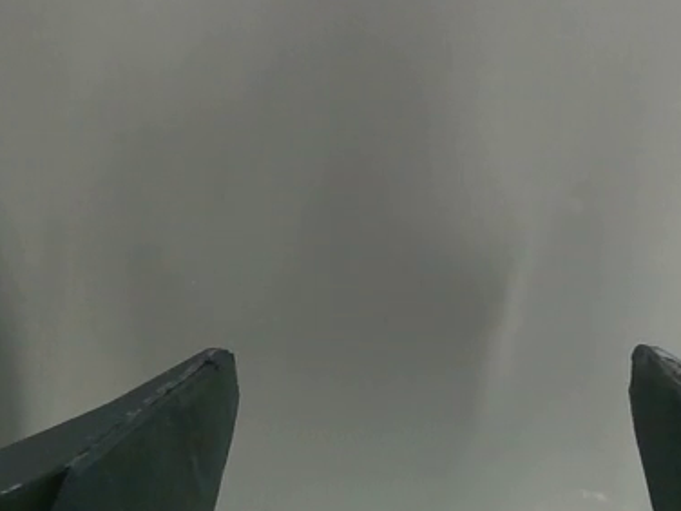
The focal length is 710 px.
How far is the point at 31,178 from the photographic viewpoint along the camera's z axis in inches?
7.36

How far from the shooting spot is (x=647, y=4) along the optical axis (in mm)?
181

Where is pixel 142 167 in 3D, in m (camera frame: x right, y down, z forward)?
(-0.050, -0.022, 0.186)

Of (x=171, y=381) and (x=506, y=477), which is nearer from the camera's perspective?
(x=171, y=381)

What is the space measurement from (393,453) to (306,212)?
6.9cm

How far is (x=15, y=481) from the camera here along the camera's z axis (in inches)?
3.31

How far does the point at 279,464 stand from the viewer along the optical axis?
190 millimetres

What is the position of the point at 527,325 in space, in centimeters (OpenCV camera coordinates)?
(5.1, 1.9, 18.7)

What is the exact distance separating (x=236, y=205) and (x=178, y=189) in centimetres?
1.5

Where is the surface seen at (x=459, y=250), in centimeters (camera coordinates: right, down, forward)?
(3.2, -0.1, 18.6)

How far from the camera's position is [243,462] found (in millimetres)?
190

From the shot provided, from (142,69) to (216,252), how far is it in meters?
0.049

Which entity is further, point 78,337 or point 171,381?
point 78,337

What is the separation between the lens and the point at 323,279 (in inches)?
7.37

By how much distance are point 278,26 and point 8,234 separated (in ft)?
0.281

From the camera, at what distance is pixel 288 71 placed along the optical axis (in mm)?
184

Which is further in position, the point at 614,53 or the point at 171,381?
the point at 614,53

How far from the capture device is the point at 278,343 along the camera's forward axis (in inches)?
7.42

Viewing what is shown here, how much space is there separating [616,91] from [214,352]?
0.404 ft

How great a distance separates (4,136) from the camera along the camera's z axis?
0.186m

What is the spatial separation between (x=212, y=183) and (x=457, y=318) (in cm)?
7.2
